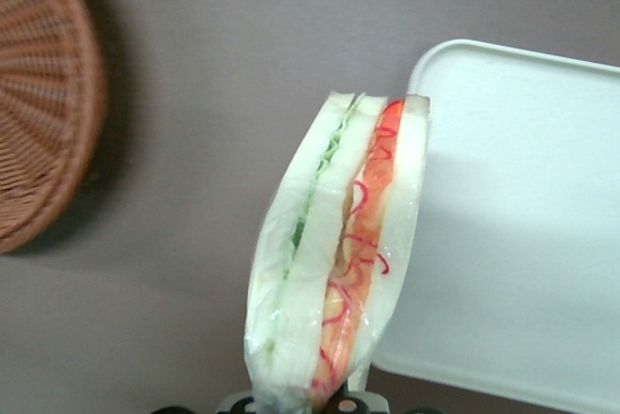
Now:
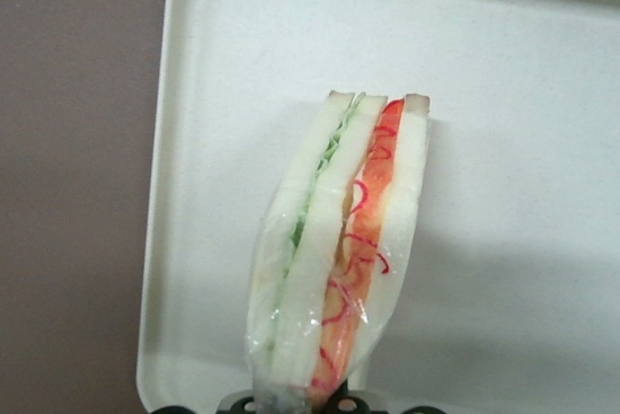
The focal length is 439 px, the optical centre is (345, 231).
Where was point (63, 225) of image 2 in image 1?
hidden
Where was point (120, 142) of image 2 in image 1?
hidden
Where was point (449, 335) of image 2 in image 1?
[577, 308]
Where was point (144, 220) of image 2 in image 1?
hidden
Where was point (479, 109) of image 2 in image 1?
[618, 159]
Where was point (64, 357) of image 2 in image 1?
hidden
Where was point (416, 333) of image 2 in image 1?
[555, 306]
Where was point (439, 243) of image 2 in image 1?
[578, 246]
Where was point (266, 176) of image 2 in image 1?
[462, 196]
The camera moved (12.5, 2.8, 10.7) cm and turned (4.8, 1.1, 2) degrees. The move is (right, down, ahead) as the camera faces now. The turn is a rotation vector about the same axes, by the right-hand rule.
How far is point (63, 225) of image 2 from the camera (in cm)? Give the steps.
Match in image 1: hidden, so can't triangulate
Estimated depth ≈ 24.9 cm
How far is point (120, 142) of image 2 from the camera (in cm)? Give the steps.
Match in image 1: hidden, so can't triangulate
Estimated depth ≈ 23.8 cm
